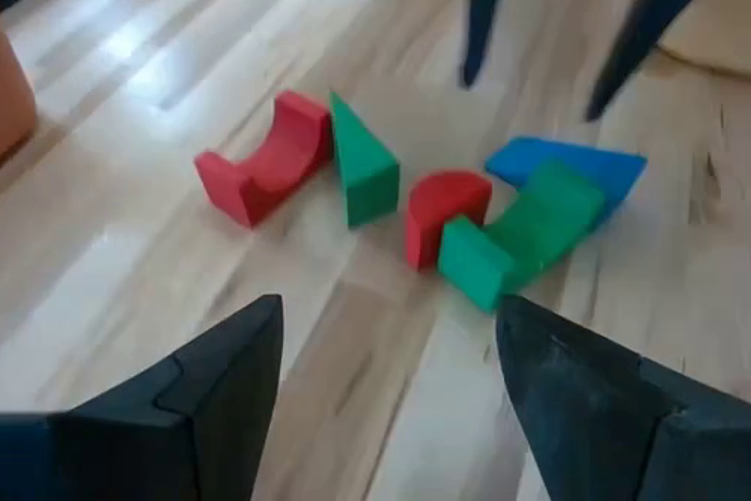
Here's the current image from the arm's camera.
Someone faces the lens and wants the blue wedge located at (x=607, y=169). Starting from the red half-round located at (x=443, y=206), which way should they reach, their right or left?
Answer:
left
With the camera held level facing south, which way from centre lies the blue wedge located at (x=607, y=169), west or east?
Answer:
west
